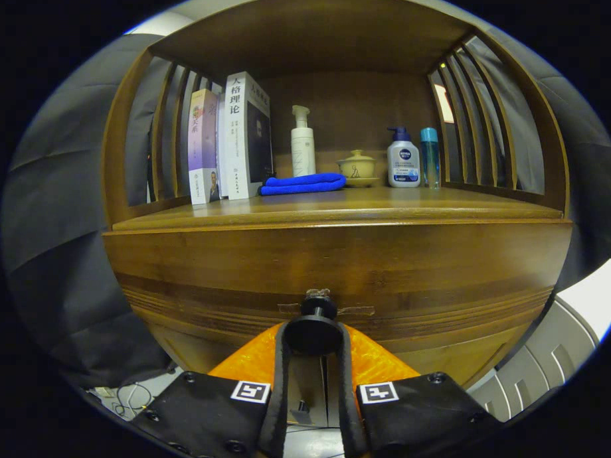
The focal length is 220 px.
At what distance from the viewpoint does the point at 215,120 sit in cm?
32.7

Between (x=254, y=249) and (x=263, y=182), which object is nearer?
(x=254, y=249)

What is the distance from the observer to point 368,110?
0.433m

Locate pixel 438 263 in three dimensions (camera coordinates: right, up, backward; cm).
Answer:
(9.6, -2.7, -13.5)

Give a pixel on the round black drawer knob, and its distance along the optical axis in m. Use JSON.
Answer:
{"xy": [313, 328], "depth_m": 0.113}

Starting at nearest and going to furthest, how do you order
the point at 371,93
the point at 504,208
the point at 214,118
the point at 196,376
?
the point at 196,376, the point at 504,208, the point at 214,118, the point at 371,93

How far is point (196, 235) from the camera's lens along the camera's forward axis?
6.53 inches

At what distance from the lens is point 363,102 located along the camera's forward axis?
43.0cm

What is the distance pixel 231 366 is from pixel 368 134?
0.528 m

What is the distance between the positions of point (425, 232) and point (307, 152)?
12.43 inches

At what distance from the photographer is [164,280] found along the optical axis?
190 mm

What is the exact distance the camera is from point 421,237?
0.133 meters

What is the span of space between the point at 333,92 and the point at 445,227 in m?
0.495

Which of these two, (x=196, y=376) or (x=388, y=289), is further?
(x=388, y=289)

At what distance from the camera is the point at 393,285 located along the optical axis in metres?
0.145

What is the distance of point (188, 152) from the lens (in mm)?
309

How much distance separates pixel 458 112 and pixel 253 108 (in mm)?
400

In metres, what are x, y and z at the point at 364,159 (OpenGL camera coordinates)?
(0.109, 0.151, -0.379)
